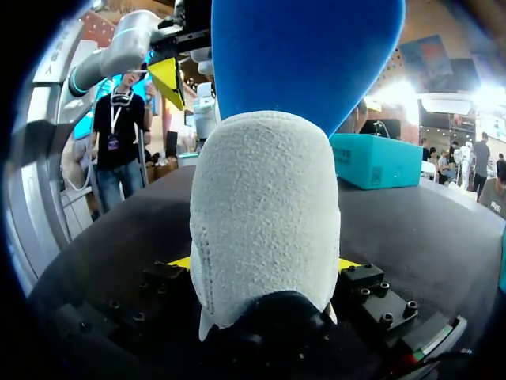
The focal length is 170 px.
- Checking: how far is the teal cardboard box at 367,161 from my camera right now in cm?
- Approximately 35.3 centimetres.
